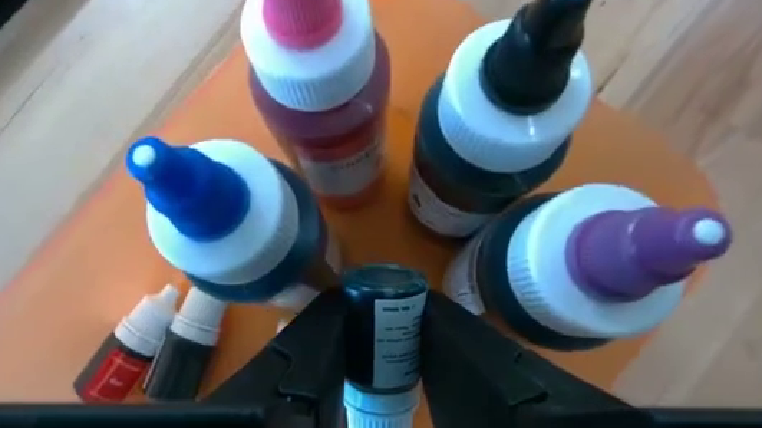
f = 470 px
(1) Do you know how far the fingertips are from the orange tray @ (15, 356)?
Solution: 162 millimetres
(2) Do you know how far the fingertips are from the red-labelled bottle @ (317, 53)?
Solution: 59 millimetres
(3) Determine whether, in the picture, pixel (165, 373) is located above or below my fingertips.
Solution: below
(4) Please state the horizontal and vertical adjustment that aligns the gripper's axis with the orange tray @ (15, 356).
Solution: left: 142 millimetres, down: 53 millimetres
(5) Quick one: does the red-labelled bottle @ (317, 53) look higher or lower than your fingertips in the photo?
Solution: higher
